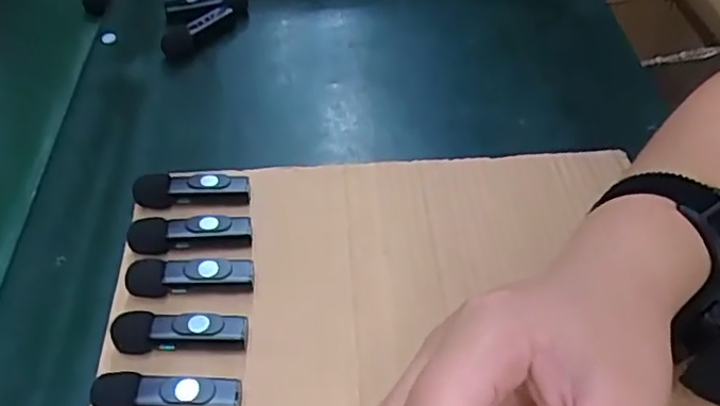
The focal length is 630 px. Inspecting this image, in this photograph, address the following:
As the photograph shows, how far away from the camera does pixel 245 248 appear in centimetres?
34.5

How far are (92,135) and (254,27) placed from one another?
6.36 inches

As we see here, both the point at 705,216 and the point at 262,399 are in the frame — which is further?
the point at 262,399

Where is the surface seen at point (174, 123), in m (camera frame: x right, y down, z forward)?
(-0.121, -0.052, 0.412)

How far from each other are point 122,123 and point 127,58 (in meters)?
0.082

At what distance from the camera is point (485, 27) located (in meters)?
0.486

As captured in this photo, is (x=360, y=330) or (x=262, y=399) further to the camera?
(x=360, y=330)

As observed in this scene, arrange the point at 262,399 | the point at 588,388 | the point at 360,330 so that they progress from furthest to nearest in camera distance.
the point at 360,330, the point at 262,399, the point at 588,388

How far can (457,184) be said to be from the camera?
38.2 centimetres

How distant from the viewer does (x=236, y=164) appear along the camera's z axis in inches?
15.24

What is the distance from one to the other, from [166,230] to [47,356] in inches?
3.27

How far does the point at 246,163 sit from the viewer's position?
0.388 meters

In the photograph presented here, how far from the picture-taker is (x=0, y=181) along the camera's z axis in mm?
407

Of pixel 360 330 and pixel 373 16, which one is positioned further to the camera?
pixel 373 16

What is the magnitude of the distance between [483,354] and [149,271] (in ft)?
0.653

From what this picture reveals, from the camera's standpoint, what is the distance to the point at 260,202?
1.209 feet

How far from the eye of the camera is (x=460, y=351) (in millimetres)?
184

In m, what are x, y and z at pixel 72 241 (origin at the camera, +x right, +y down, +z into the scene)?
(-0.161, 0.022, 0.354)

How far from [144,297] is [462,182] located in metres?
0.192

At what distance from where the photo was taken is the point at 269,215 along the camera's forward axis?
36.4cm

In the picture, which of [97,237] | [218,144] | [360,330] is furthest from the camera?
[218,144]

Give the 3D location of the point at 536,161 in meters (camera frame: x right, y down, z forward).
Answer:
(0.109, -0.026, 0.391)

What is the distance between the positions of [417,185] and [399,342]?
0.107m
